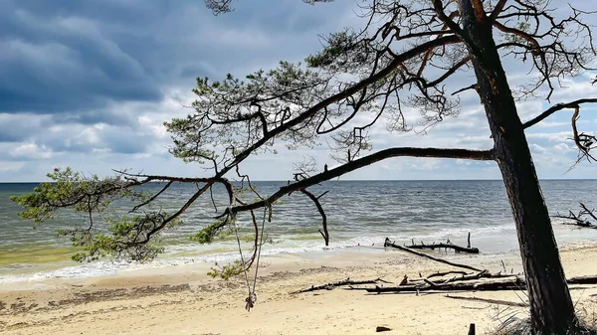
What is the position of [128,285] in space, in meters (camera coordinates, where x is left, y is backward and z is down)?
(5.42, -12.64, 3.78)

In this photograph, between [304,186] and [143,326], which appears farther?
[143,326]

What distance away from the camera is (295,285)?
39.6ft

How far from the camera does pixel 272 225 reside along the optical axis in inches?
1043

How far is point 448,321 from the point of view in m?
5.85

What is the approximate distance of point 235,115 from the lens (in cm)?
538

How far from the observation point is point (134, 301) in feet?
36.2

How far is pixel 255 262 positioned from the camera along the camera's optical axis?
15570mm

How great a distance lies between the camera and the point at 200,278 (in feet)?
43.6

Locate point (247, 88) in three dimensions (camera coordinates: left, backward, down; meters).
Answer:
(0.70, -5.41, -1.07)

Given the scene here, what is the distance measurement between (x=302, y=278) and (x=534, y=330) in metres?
10.0

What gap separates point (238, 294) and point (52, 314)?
475 centimetres

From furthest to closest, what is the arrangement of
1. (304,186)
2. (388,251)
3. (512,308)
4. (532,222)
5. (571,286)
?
(388,251) > (571,286) > (512,308) > (304,186) > (532,222)

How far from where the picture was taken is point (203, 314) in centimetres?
945

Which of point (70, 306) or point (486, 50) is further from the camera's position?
point (70, 306)

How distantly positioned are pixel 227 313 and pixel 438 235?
658 inches

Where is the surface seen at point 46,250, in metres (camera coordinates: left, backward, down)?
(11.47, -18.00, 3.75)

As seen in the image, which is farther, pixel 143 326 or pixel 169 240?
pixel 169 240

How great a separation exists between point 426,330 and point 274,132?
355 cm

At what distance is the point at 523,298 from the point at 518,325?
3128mm

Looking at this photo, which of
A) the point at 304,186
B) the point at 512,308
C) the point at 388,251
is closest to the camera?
the point at 304,186

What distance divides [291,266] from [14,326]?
850 centimetres

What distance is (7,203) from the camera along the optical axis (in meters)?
50.1
